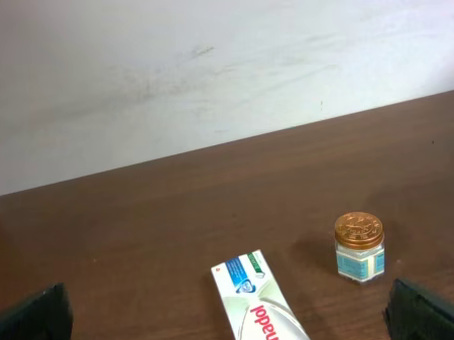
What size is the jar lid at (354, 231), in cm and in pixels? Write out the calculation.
True span ≈ 3.8 cm
Opposite edges: (335, 231), (382, 231)
Apparent span = 382 - 335 = 47 px
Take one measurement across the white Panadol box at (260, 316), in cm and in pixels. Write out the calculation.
True span ≈ 4.8 cm
Opposite edges: (232, 329), (288, 305)
Apparent span = √((288 - 232)² + (329 - 305)²) = 61 px
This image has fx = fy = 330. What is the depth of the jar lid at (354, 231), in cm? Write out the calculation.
Distance from the camera = focal length × true span / apparent span = 330 × 3.8 / 47 = 26.7 cm
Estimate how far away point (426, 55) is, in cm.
56.2
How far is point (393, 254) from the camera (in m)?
0.31
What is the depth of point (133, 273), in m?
0.38
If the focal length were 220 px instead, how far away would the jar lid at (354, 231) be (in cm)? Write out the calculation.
Distance from the camera = focal length × true span / apparent span = 220 × 3.8 / 47 = 17.8 cm
